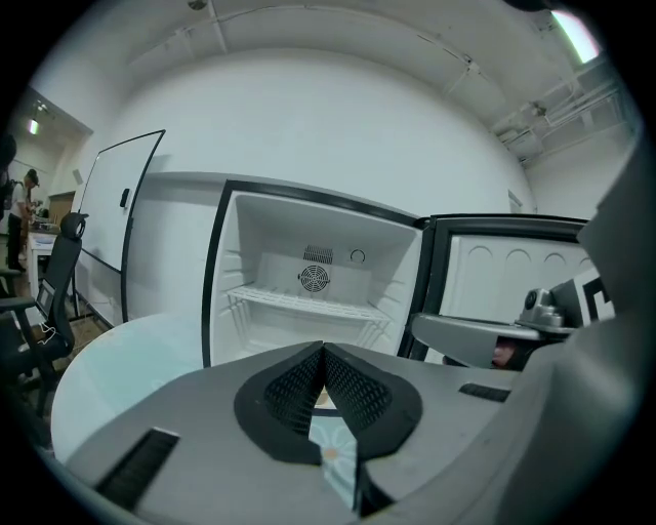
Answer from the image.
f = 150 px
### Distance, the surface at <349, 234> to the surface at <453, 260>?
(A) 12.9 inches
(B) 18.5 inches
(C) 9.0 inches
C

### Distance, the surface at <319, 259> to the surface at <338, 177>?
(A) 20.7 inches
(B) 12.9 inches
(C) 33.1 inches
A

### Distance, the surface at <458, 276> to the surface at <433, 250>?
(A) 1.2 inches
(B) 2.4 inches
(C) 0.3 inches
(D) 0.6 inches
B

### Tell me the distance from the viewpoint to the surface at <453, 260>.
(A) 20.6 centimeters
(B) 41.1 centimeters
A

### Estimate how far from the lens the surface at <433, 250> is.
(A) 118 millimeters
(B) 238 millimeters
B

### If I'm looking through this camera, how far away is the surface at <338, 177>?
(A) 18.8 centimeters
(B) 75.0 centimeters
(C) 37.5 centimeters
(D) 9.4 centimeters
B

